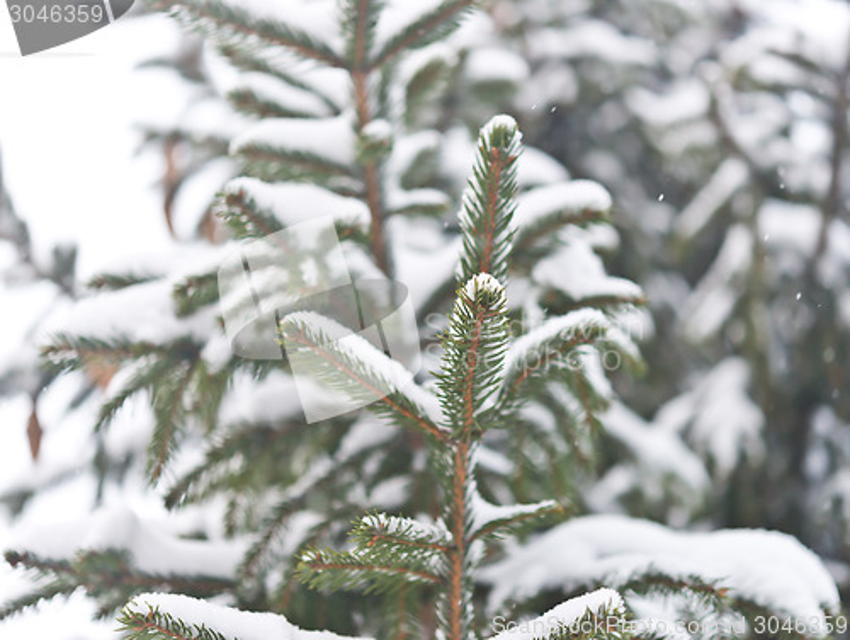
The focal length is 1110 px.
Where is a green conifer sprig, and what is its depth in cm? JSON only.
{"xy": [490, 203], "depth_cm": 73.4}
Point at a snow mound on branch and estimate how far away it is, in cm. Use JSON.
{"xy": [674, 557], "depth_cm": 84.8}
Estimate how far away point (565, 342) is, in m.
0.77
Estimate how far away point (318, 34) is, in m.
0.95
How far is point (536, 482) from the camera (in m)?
1.06
